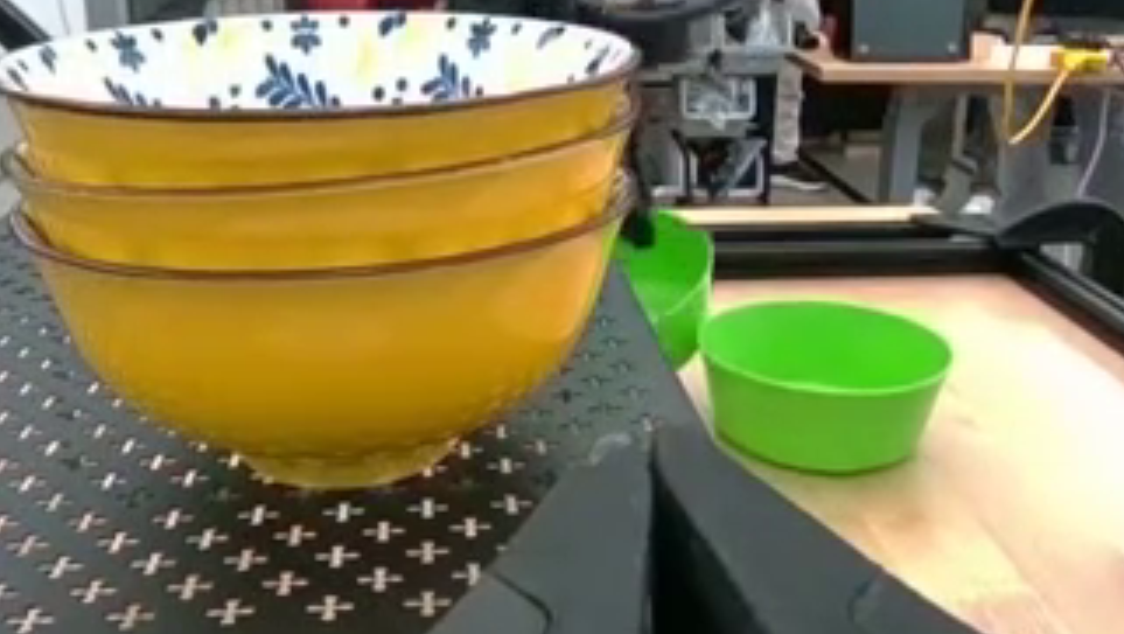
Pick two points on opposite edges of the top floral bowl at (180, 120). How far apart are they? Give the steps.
True size: about 9.9 cm
Opposite edges: (16, 107), (622, 89)
Size in the image = sqrt((622 - 16)^2 + (107 - 89)^2) = 606 px
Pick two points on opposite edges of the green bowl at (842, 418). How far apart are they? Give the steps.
True size: about 10.6 cm
Opposite edges: (709, 387), (940, 387)
Size in the image = 940 - 709 = 231 px
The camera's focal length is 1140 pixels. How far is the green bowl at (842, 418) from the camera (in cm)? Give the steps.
Distance from the camera = focal length * true size / size in the image = 1140 * 10.6 / 231 = 52.3 cm
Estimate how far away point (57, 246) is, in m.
0.194
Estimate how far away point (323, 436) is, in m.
0.204
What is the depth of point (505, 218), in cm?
18.6
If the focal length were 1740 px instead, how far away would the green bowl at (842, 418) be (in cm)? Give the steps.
Distance from the camera = focal length * true size / size in the image = 1740 * 10.6 / 231 = 79.8 cm
